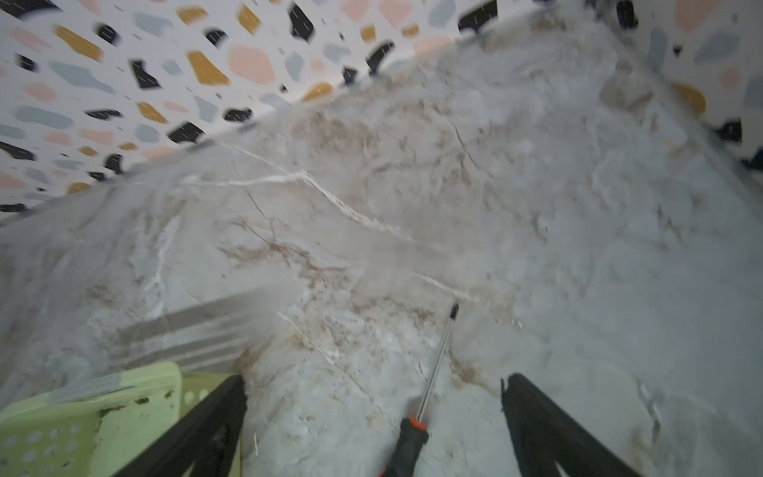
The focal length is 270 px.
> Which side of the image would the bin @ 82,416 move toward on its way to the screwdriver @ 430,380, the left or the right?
right
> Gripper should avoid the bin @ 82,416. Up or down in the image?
up
